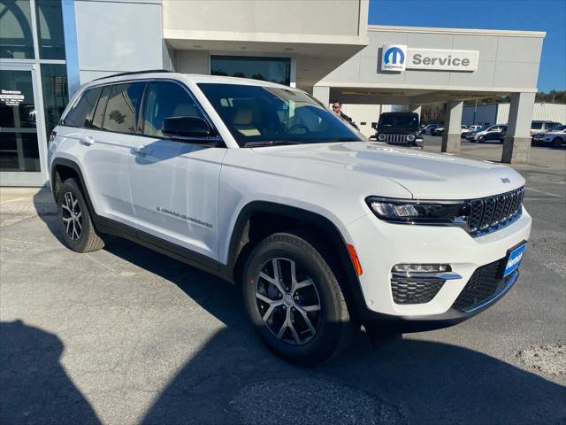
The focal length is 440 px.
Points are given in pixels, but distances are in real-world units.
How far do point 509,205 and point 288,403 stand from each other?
74.5 inches

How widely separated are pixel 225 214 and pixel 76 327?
150cm

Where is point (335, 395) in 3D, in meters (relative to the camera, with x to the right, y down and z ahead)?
(0.31, 1.08, 2.58)

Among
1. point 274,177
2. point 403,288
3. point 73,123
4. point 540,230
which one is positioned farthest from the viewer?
point 540,230

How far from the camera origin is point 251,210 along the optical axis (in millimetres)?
2832

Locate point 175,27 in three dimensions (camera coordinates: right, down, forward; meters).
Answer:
(-2.33, -4.02, 9.45)

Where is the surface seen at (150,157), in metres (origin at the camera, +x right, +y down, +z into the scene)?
(-1.09, -0.46, 3.61)

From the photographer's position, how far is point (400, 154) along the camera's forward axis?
125 inches

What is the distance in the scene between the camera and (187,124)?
9.96ft

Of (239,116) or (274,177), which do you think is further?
(239,116)

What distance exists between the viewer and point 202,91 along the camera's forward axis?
134 inches

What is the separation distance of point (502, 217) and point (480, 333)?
1.06 meters

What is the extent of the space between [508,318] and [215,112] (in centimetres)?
292

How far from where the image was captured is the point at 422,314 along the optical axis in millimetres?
2365

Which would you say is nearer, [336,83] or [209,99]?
[209,99]

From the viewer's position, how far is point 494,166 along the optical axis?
3027 mm

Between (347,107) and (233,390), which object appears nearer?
(233,390)

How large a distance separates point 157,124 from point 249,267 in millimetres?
1625

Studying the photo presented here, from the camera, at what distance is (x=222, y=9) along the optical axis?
9586 mm

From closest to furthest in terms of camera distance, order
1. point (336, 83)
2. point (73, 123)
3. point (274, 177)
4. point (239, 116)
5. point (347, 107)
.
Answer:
point (274, 177) → point (239, 116) → point (73, 123) → point (336, 83) → point (347, 107)

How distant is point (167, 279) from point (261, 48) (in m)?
7.76

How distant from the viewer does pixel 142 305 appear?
12.3 feet

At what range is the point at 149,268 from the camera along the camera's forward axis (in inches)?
183
